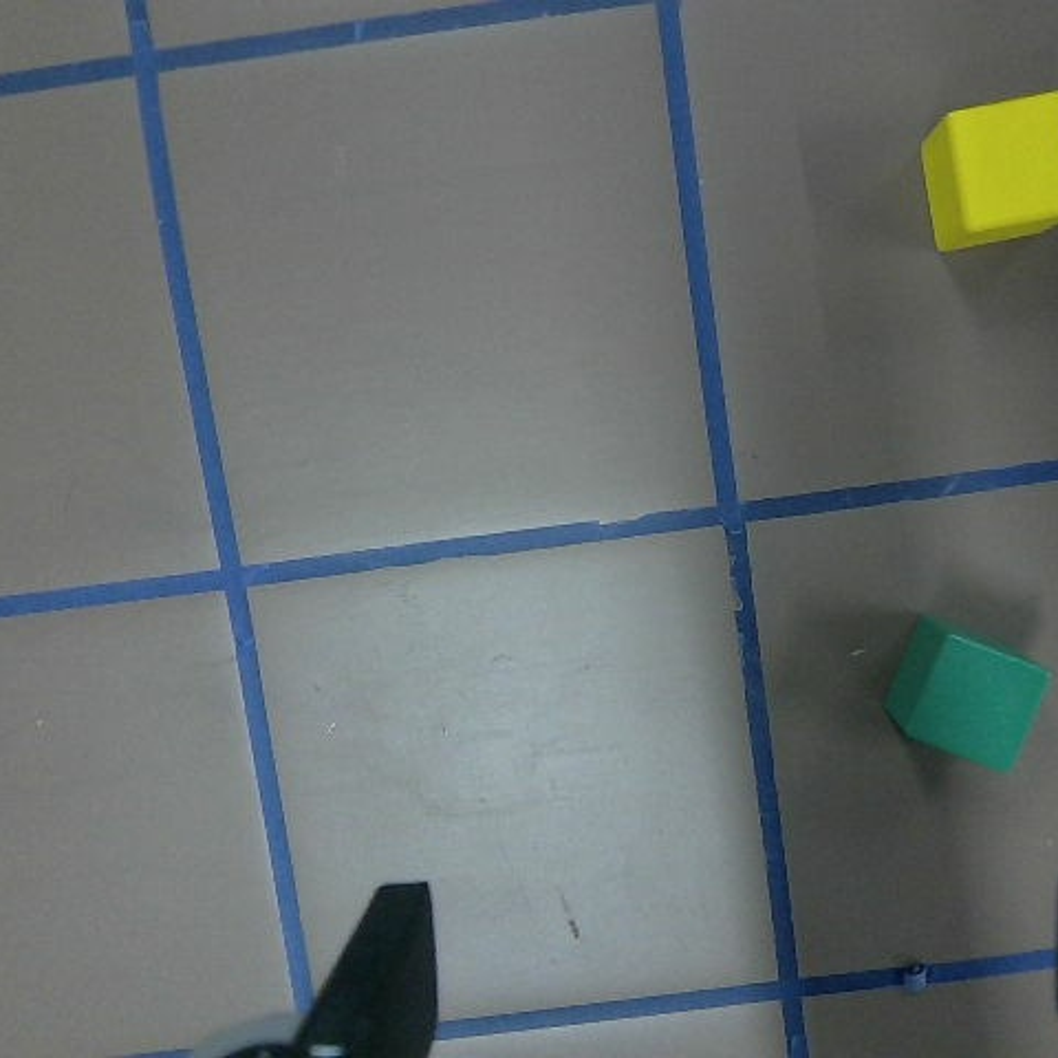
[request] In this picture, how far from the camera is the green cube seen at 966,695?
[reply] about 44.9 centimeters
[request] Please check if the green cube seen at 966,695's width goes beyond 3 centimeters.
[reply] yes
